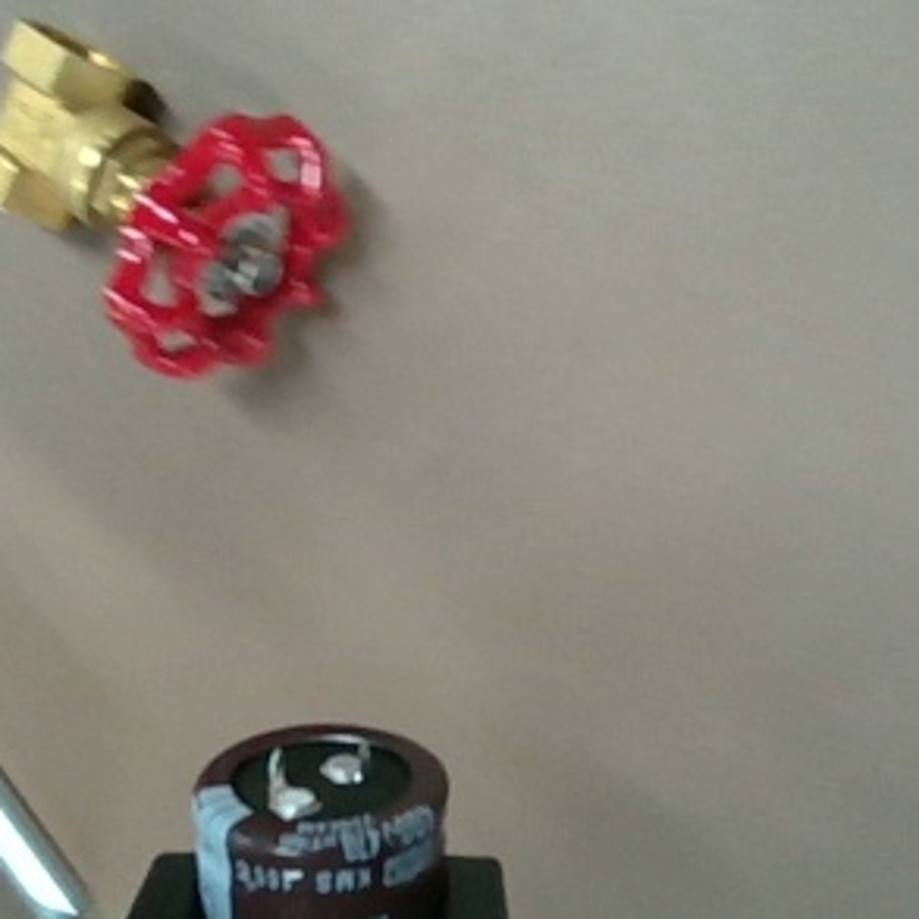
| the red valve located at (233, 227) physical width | 4.9 cm |
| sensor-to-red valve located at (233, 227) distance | 20.7 cm |
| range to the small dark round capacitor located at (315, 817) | 13.8 cm |
